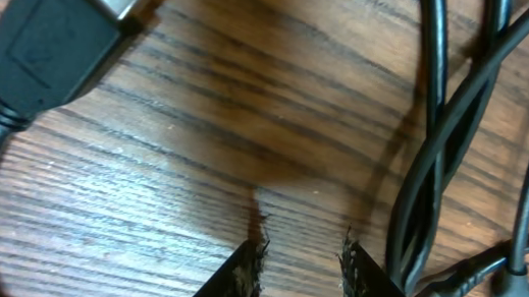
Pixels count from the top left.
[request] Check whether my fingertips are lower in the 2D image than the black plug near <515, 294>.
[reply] nope
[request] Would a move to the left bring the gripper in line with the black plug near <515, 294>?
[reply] nope
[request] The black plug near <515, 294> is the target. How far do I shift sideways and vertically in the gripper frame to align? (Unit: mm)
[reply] 72 mm to the right, 23 mm down
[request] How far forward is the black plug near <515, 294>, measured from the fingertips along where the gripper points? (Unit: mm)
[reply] about 6 mm
